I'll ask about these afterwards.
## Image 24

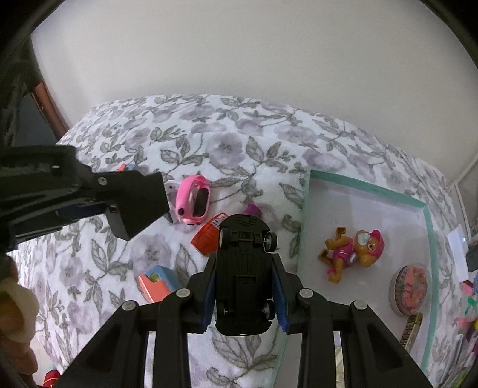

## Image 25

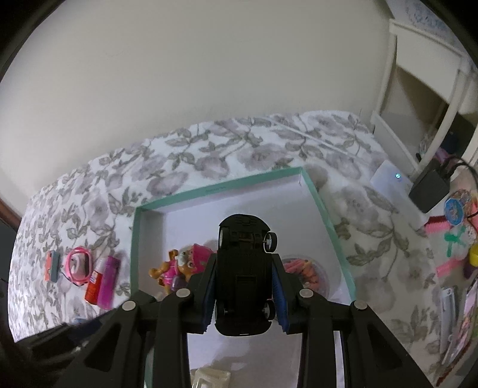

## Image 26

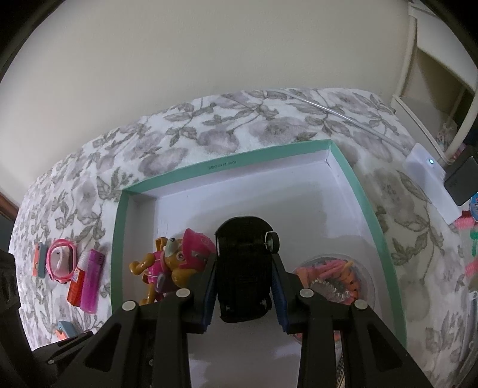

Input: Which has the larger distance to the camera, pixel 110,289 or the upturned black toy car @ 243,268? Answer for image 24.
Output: pixel 110,289
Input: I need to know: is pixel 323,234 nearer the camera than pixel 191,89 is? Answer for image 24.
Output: yes
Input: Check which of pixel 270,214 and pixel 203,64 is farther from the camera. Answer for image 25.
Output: pixel 203,64
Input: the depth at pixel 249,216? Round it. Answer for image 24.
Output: 0.13 meters
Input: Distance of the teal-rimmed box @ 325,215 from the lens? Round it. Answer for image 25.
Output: 0.19 meters
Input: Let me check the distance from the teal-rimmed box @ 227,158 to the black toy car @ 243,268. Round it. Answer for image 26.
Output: 0.11 meters
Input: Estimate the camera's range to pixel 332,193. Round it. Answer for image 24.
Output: 0.23 meters
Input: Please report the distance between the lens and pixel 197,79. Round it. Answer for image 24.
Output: 0.37 meters
